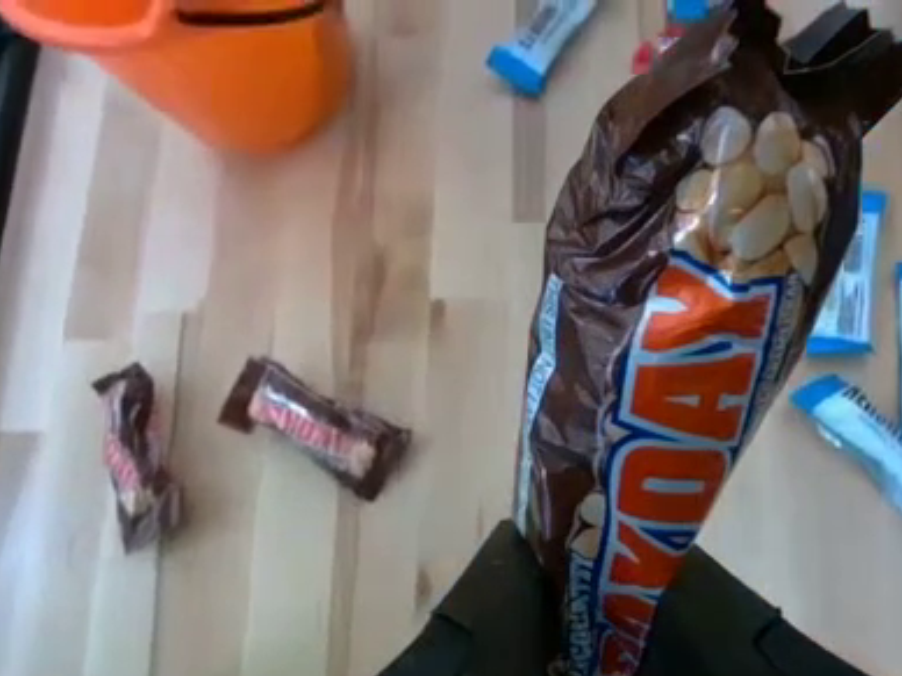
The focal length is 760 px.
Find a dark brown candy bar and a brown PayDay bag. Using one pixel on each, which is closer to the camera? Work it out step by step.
Dark brown candy bar: at (347, 437), depth ≈ 37.5 cm
Brown PayDay bag: at (707, 205), depth ≈ 6.3 cm
Comparison: 6.3 < 37.5
Closer: brown PayDay bag
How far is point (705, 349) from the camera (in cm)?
6.9
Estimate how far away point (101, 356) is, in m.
0.428
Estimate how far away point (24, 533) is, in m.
0.408
